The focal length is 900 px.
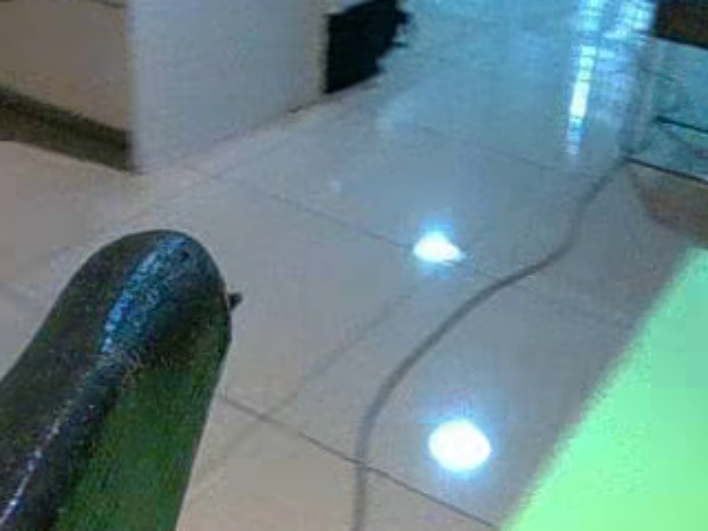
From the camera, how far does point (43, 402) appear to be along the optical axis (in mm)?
72

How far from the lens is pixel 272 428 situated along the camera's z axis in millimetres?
1209

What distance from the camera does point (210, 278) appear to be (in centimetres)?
10.2

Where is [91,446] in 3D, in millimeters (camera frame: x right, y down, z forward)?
(-20, 14, 71)

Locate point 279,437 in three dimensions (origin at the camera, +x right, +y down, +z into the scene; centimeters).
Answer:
(-9.6, 22.4, 119.8)

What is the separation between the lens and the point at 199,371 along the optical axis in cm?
9.7

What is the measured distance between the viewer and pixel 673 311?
0.517 m

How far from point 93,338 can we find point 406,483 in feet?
3.592

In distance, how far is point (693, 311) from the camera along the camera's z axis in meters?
0.518

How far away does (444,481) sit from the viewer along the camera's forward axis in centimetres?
114.3

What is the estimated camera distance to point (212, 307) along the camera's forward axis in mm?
101

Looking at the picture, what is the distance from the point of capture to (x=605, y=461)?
40.1 centimetres

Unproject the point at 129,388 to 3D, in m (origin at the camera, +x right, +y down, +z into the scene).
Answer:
(-0.019, 0.010, 0.078)
